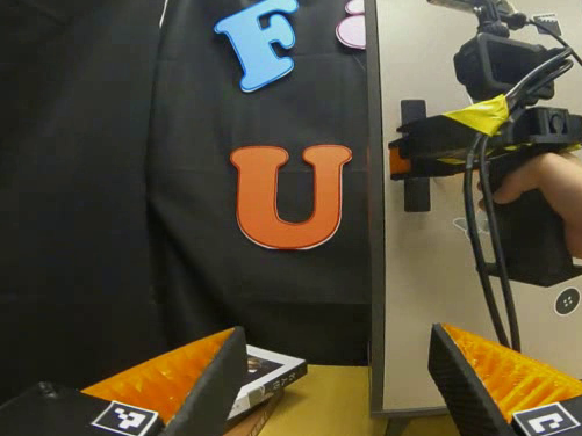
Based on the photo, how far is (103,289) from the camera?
79.4 cm

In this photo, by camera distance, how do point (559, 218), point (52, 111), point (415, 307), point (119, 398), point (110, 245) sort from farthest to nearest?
point (110, 245) > point (52, 111) > point (415, 307) > point (559, 218) > point (119, 398)

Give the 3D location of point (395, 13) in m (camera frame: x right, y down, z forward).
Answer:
(0.130, -0.304, 0.404)

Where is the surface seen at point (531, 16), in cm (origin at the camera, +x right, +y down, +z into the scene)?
(33.0, -31.4, 36.5)

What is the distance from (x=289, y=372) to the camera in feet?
2.00

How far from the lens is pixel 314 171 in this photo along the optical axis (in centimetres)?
87.5

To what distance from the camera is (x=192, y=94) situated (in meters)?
0.95

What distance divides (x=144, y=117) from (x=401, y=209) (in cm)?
78.7

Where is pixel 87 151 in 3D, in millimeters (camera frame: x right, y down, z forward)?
(-486, -156, 773)

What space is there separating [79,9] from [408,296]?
3.289 ft

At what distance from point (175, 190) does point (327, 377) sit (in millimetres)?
635

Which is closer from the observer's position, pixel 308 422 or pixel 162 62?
pixel 308 422

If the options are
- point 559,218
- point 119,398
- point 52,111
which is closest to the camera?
point 119,398

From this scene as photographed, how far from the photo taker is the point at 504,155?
0.803ft

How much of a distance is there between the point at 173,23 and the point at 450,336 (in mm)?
1215

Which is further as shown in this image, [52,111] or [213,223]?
[213,223]

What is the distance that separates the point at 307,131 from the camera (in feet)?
2.93

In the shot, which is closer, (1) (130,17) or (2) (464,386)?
(2) (464,386)

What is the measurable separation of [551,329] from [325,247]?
0.55 metres

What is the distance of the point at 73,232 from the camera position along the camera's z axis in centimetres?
73.9

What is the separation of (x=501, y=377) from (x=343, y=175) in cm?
77.6

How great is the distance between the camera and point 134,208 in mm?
891

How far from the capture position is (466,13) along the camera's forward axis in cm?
38.6
